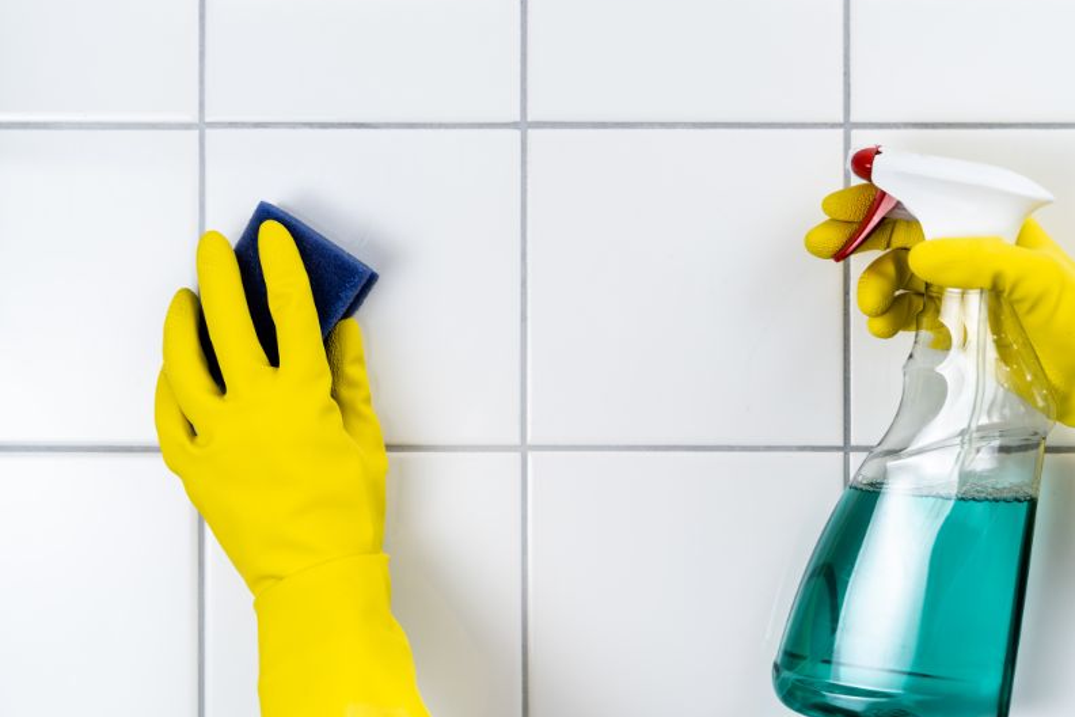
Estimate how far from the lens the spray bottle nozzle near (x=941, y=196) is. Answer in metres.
0.559
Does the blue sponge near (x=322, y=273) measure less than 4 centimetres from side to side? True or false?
False.
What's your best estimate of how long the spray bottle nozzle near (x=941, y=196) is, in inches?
3.3
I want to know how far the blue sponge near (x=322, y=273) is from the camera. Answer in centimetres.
60.8
